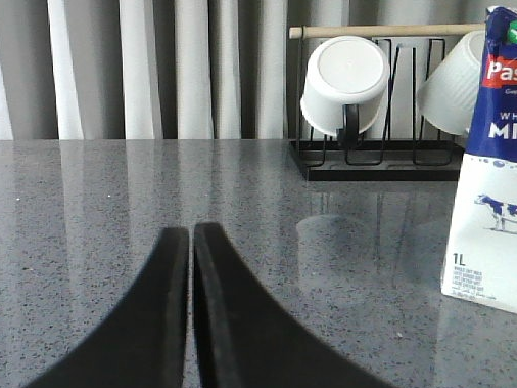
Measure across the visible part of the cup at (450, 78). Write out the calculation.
Actual span ≈ 10.1 cm
Edges: (439, 128), (459, 41)
Apparent span = √((459 − 439)² + (128 − 41)²) = 89 px
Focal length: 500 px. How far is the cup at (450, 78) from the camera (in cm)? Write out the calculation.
Distance = focal length × actual span ÷ apparent span = 500 × 10.1 ÷ 89 = 56.7 cm
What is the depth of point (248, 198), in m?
0.55
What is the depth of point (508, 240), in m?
0.34
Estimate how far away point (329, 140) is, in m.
0.68
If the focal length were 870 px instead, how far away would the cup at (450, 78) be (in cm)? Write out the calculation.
Distance = focal length × actual span ÷ apparent span = 870 × 10.1 ÷ 89 = 98.7 cm
